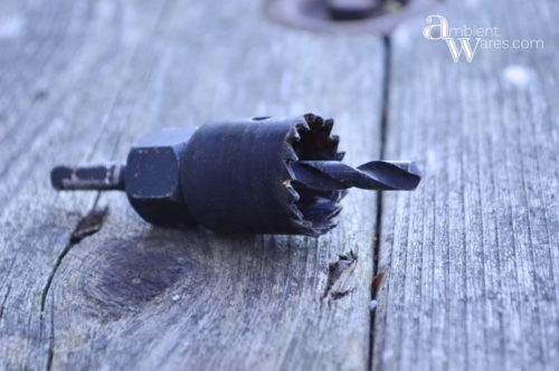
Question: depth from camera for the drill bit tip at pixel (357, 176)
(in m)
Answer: 0.283 m.

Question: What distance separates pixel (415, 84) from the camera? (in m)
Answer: 0.383 m.

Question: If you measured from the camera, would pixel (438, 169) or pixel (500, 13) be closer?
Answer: Pixel (438, 169).

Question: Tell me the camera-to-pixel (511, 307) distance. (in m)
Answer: 0.272 m.

